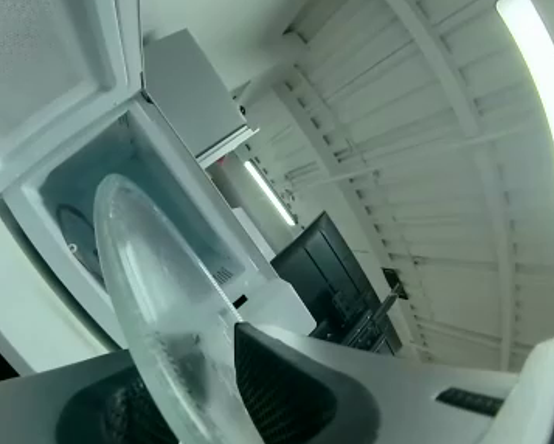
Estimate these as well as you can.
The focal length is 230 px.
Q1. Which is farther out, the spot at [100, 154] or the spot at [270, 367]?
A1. spot at [100, 154]

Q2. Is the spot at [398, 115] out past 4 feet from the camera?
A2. yep

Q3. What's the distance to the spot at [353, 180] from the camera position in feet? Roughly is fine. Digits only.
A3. 9

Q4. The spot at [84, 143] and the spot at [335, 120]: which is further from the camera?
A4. spot at [335, 120]

